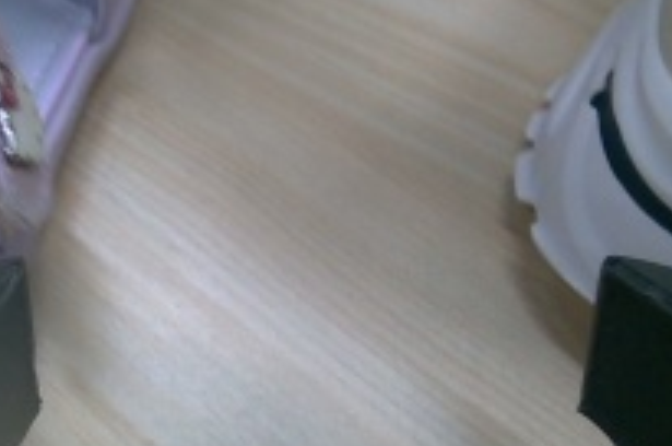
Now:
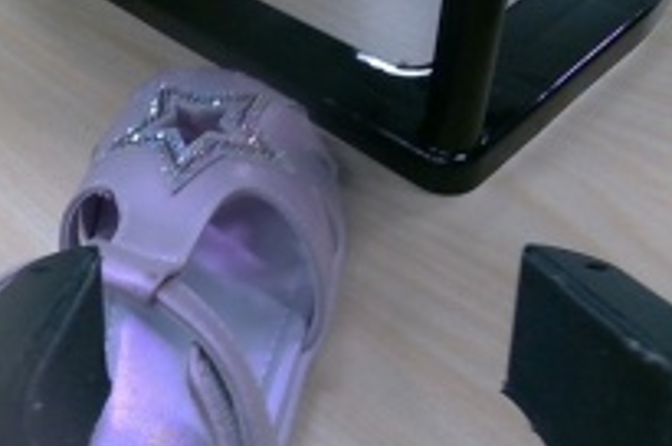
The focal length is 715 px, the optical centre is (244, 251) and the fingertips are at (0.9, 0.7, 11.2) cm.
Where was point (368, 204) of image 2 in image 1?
out of view
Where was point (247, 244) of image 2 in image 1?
out of view
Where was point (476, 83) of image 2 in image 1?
out of view
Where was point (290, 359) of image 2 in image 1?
[74, 50]
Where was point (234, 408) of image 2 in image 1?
out of view
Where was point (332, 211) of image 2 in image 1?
out of view
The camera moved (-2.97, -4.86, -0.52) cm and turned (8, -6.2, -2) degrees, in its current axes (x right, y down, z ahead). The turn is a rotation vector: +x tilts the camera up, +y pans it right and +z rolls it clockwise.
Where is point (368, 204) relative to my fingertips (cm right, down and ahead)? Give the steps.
In image 1: out of view, so can't triangulate
Depth ≈ 21.6 cm
Right of the camera = (x - centre x) * depth / focal length = (368 - 244) * 21.6 / 715 = 3.7 cm
Down from the camera = (y - centre y) * depth / focal length = (204 - 251) * 21.6 / 715 = -1.4 cm
Offset = (right, down, depth) - fingertips = (3.7, -1.4, 21.6) - (0.9, 0.7, 11.2) = (2.8, -2.1, 10.4) cm
If I closed now, would that point be between the fingertips? no
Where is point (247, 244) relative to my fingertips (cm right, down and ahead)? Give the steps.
In image 1: out of view, so can't triangulate
Depth ≈ 18.8 cm
Right of the camera = (x - centre x) * depth / focal length = (247 - 244) * 18.8 / 715 = 0.1 cm
Down from the camera = (y - centre y) * depth / focal length = (244 - 251) * 18.8 / 715 = -0.2 cm
Offset = (right, down, depth) - fingertips = (0.1, -0.2, 18.8) - (0.9, 0.7, 11.2) = (-0.8, -0.9, 7.6) cm
If I closed now, would that point be between the fingertips? no
